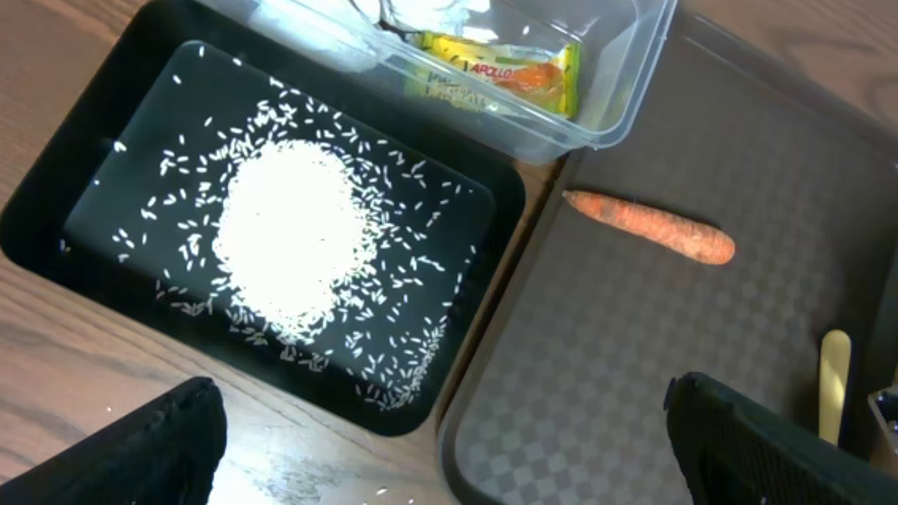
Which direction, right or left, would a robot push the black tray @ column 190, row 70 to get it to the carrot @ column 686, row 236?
Right
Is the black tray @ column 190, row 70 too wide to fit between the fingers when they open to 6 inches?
Yes
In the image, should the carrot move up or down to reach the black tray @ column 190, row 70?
Up
